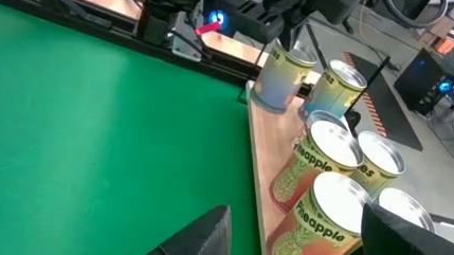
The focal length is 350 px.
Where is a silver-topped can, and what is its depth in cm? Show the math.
Location: (341, 85)
Endpoints: (316, 85), (347, 106)
Size in the image = sqrt((347 - 316)**2 + (106 - 85)**2) = 37 px
Real size ~ 5.8 cm
Distance = focal length * real size / size in the image = 350 * 5.8 / 37 = 54.9 cm
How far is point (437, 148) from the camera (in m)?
2.824
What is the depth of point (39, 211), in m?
0.320
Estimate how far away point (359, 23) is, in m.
4.253
